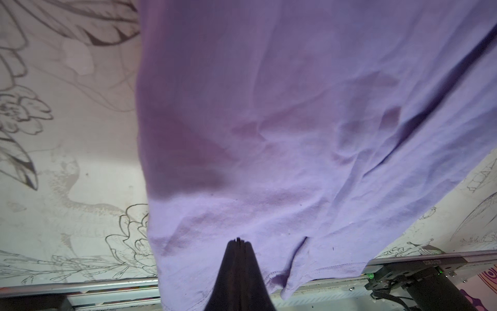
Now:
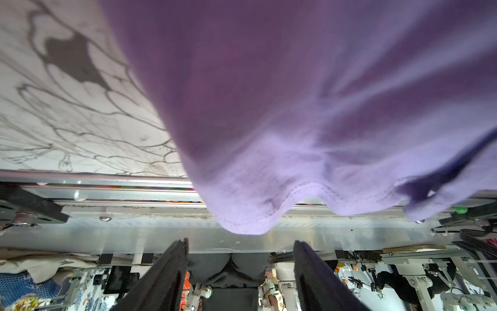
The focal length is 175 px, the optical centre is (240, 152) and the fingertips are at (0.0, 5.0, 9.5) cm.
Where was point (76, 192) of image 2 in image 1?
[99, 296]
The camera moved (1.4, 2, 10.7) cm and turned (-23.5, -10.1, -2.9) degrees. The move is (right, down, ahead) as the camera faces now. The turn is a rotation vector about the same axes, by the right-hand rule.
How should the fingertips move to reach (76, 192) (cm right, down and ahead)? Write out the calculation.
In image 1: (99, 296)
Lens distortion: small
Corrected for the turn = (99, 296) rotated by (23.5, 10.1, 2.9) degrees = (160, 190)
Disparity in x = 160 - 76 = 84 px
Pixels from centre = 160 - 240 = -80 px
Depth = (focal length · move right - pixels from centre · move ahead) / disparity = (175 · 1.4 - (-80) · 10.7) / 84 = (245 - (-856)) / 84 = 1101 / 84 = 13.1 cm
Right of the camera ≈ -12.3 cm
Down from the camera ≈ 2.8 cm
Offset = (right, down, depth) - fingertips = (-12.3, 2.8, 13.1) - (0.0, 5.0, 9.5) = (-12.3, -2.2, 3.6) cm
Between the fingers? no
